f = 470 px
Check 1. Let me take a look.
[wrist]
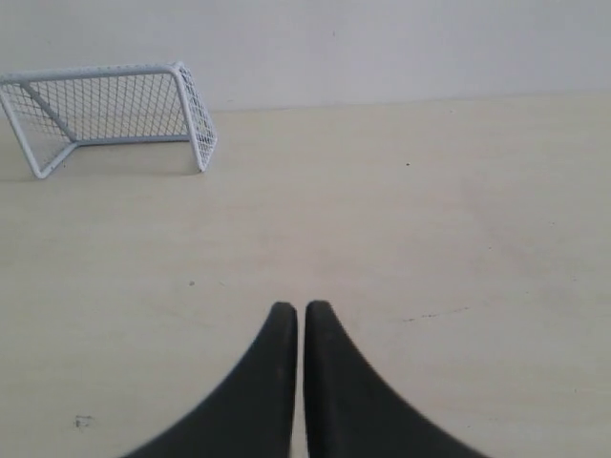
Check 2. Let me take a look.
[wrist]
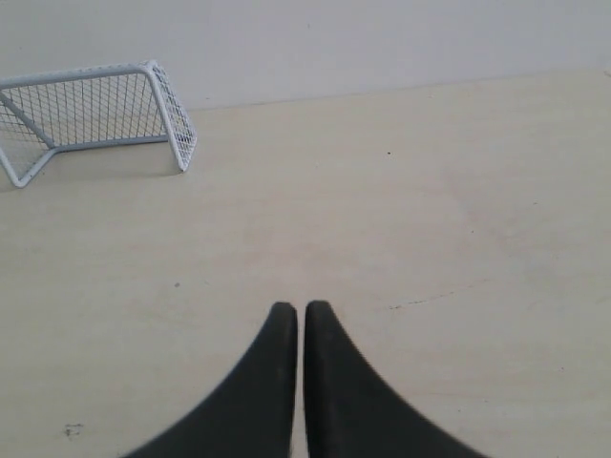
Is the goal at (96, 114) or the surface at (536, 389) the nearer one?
The surface at (536, 389)

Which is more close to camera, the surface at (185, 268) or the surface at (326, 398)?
The surface at (326, 398)

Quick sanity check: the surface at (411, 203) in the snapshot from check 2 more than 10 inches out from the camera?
Yes

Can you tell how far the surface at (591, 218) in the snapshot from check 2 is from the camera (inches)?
Approx. 15.2 inches

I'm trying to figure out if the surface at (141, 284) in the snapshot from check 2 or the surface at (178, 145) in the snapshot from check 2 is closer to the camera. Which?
The surface at (141, 284) in the snapshot from check 2

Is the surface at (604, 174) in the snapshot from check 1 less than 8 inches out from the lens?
No

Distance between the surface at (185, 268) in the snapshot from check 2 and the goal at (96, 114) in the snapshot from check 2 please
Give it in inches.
Approx. 14.2 inches

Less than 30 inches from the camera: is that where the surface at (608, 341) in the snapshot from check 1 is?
Yes

